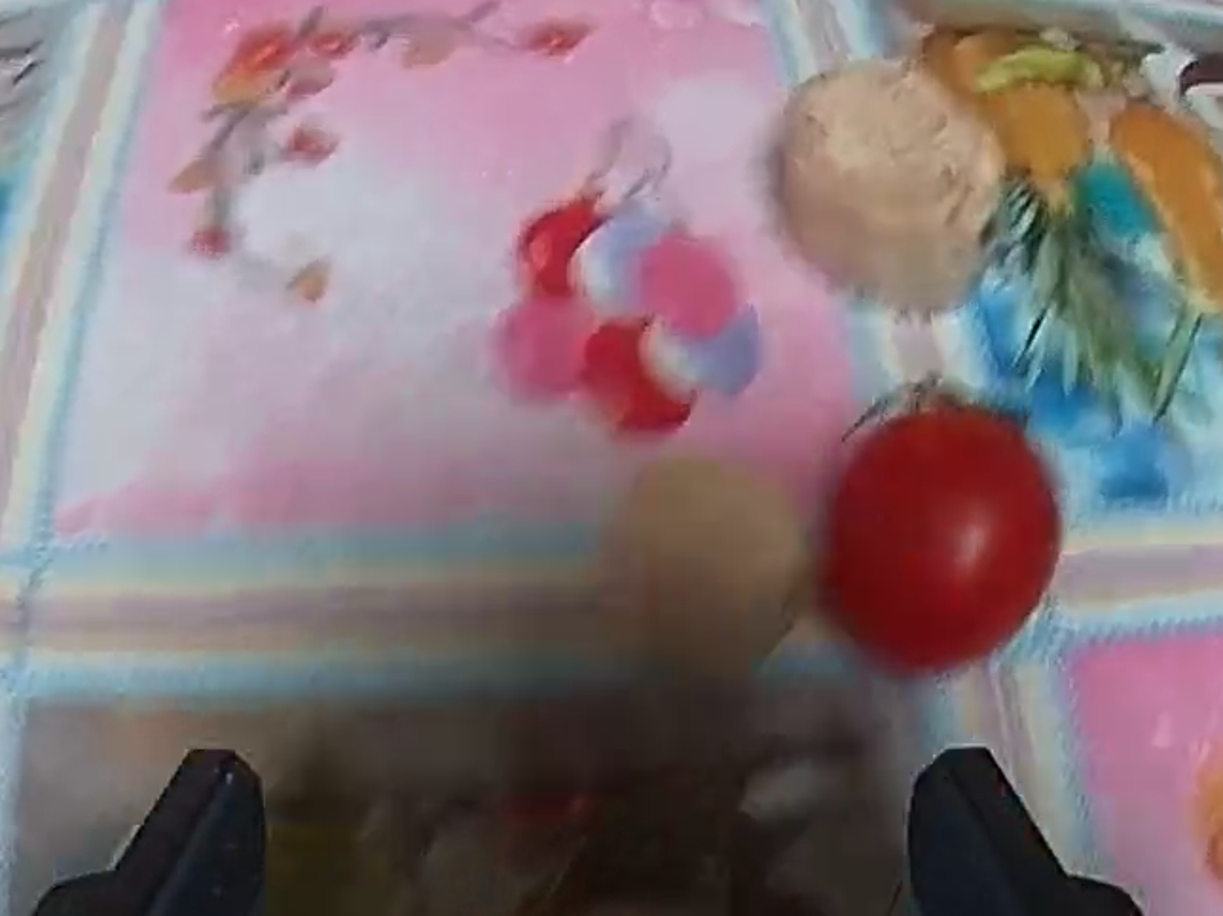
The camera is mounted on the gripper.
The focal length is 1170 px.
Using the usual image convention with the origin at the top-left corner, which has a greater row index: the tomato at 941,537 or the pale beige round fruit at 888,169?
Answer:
the tomato
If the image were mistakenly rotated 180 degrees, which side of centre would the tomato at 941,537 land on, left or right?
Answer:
left
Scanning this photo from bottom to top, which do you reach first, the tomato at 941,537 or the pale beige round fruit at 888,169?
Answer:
the tomato
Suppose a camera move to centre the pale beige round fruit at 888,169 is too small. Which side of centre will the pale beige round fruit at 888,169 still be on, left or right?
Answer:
right
